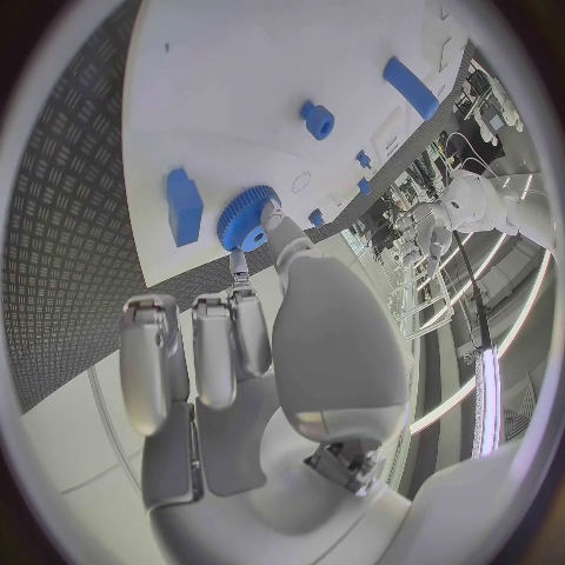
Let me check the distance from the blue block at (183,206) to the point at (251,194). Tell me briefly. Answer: They're about 6.2 centimeters apart.
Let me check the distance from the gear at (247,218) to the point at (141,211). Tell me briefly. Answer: They're about 7.2 centimeters apart.
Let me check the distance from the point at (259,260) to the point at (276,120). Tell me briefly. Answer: They're about 22.7 centimeters apart.
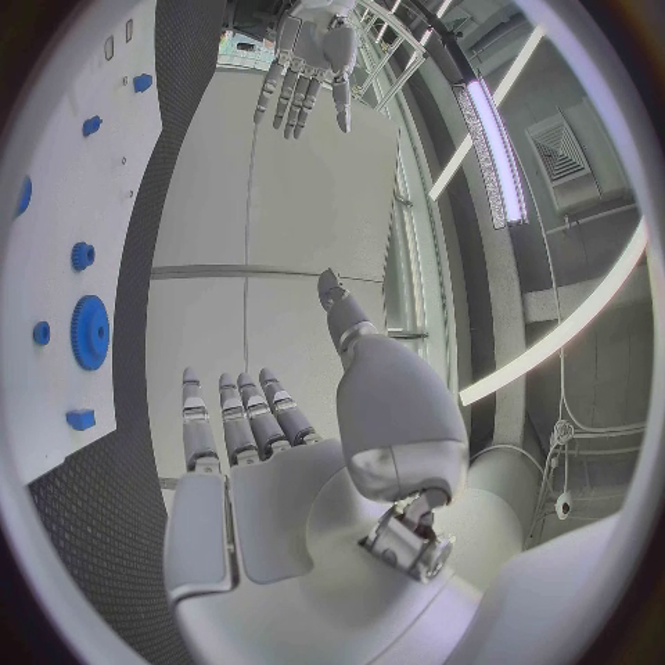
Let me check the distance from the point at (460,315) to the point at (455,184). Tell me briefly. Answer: They're about 133.2 centimeters apart.
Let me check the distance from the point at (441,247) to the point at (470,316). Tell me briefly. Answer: They're about 69.6 centimeters apart.
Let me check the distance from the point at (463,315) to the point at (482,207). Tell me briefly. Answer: They're about 104.2 centimeters apart.
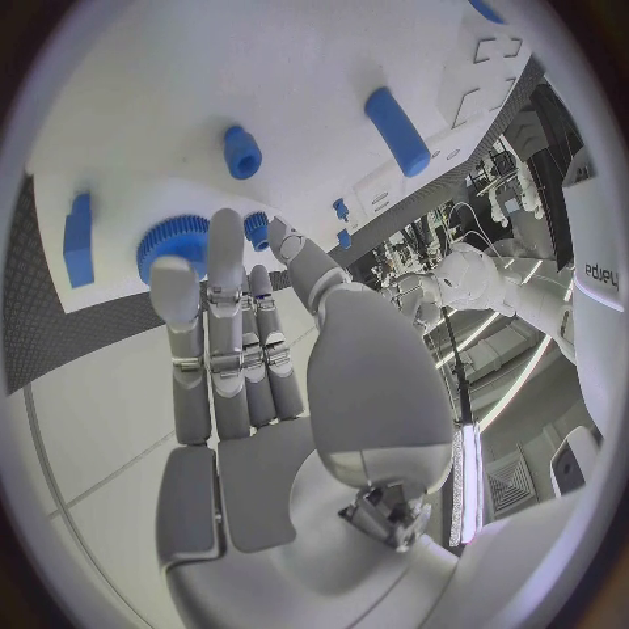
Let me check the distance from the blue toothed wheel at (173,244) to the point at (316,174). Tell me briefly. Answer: They're about 10.6 centimeters apart.
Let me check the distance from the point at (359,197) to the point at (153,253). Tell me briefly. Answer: They're about 20.1 centimeters apart.
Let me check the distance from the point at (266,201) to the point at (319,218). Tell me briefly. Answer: They're about 9.1 centimeters apart.
